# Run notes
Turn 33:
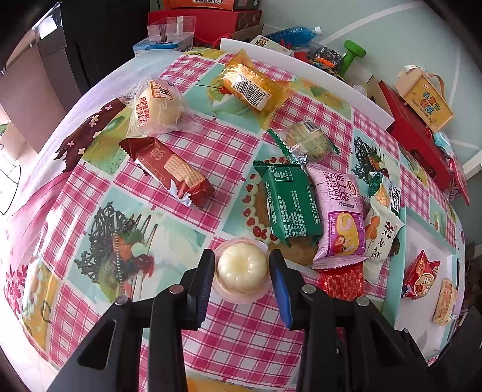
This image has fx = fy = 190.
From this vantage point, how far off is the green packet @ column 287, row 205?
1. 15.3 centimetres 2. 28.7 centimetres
1
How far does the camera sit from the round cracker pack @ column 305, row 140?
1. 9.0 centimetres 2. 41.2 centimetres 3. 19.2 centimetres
3
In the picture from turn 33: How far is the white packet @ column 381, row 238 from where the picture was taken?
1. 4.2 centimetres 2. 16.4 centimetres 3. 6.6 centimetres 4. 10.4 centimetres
2
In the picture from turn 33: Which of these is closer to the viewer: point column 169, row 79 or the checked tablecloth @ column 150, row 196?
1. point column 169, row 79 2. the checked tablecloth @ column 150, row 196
2
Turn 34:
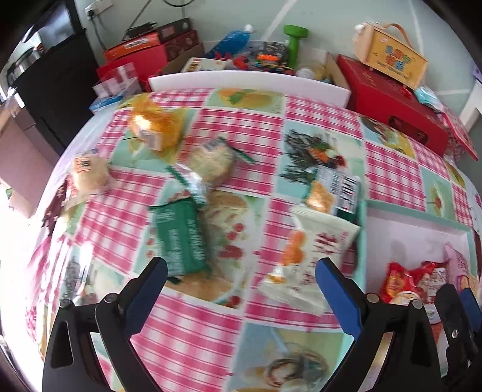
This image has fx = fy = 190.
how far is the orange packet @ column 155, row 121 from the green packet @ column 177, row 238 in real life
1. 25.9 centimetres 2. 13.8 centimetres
2
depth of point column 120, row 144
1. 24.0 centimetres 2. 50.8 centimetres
1
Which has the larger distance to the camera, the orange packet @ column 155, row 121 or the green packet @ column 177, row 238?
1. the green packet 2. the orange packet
2
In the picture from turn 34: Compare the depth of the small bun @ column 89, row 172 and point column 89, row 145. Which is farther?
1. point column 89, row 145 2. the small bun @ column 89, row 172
1
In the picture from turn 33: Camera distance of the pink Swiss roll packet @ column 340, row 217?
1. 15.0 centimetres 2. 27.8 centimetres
1
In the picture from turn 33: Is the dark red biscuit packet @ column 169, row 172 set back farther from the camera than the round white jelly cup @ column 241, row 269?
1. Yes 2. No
1
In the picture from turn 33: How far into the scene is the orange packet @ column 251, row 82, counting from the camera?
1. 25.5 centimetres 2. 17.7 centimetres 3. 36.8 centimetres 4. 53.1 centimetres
2
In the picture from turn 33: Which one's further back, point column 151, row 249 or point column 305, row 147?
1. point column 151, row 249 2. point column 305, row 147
2
